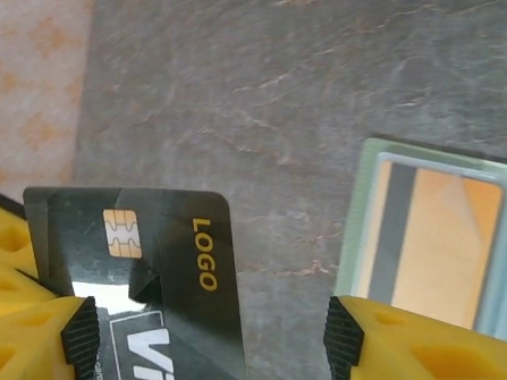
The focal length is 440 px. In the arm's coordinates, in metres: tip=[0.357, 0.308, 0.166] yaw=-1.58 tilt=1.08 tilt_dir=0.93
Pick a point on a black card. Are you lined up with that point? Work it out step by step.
Black card: at (143, 250)
Where the gripper would land, going straight down: (212, 316)
Gap right in the picture ≈ -0.011 m
Gap up in the picture ≈ 0.014 m
Picture right, in the arm's axes = (cos(yaw), sin(yaw)) = (cos(-1.58), sin(-1.58)) = (-0.009, -1.000)
Picture up, in the arm's axes = (-sin(yaw), cos(yaw)) = (1.000, -0.009)
Move = gap right × picture right + gap up × picture up = -0.011 × (-0.009, -1.000) + 0.014 × (1.000, -0.009) = (0.014, 0.011) m
New position = tip + move = (0.357, 0.308) + (0.014, 0.011) = (0.371, 0.319) m
Length of the move = √(0.014² + 0.011²) = 0.018 m
Lined up (within 0.02 m)? 0.018 < 0.02, so yes
